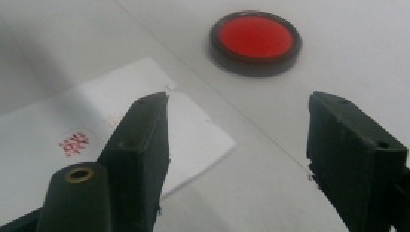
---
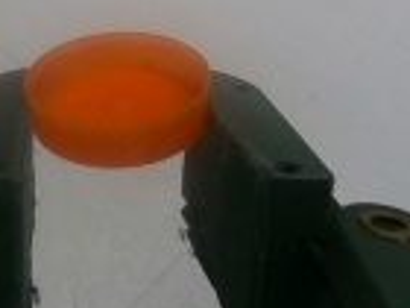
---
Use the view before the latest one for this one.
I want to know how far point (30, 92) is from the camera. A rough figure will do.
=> 22 cm
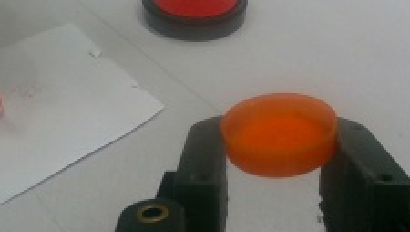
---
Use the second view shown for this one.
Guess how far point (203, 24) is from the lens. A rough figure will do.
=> 23 cm
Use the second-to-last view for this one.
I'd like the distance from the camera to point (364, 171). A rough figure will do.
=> 20 cm
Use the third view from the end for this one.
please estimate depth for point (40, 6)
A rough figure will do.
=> 29 cm
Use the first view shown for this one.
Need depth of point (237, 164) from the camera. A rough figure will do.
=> 18 cm
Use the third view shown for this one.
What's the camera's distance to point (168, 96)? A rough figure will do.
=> 21 cm
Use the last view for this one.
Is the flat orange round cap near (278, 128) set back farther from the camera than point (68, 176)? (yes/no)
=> no
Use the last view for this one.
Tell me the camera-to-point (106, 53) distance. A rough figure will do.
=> 24 cm
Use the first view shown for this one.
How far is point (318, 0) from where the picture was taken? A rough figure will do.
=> 30 cm
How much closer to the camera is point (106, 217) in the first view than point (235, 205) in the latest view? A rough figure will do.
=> 11 cm
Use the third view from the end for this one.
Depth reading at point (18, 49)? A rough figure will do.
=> 25 cm
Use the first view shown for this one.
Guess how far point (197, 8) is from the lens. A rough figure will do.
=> 29 cm
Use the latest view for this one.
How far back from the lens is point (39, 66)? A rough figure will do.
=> 23 cm
